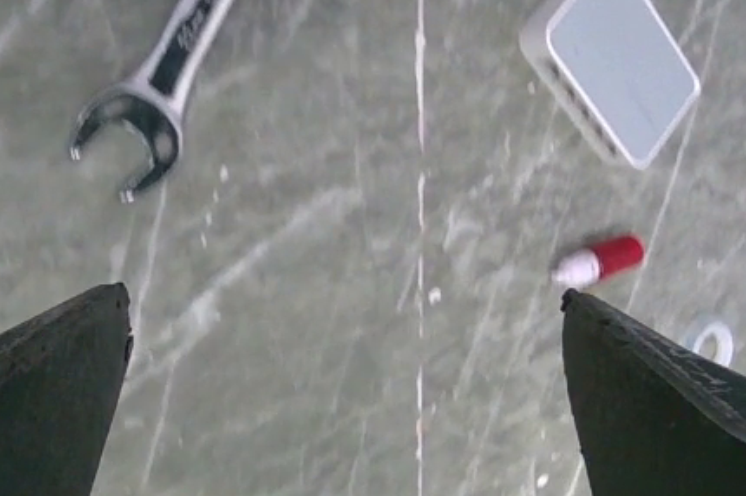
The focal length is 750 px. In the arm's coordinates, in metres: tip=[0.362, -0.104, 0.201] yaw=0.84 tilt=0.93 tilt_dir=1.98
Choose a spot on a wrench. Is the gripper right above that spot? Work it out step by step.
Wrench: at (143, 103)
Spot straight below the gripper: (141, 229)
Error right in the picture ≈ -0.001 m
Error up in the picture ≈ 0.052 m
Picture right, in the arm's axes = (cos(yaw), sin(yaw)) = (cos(0.84), sin(0.84)) = (0.667, 0.745)
Picture up, in the arm's axes = (-sin(yaw), cos(yaw)) = (-0.745, 0.667)
Move = error right * picture right + error up * picture up = -0.001 * (0.667, 0.745) + 0.052 * (-0.745, 0.667) = (-0.039, 0.034) m
Goal = tip + move = (0.362, -0.104) + (-0.039, 0.034) = (0.323, -0.070) m
Length of the move = sqrt((-0.039)^2 + 0.034^2) = 0.052 m
Lined up (within 0.02 m)? 0.052 >= 0.02, so no
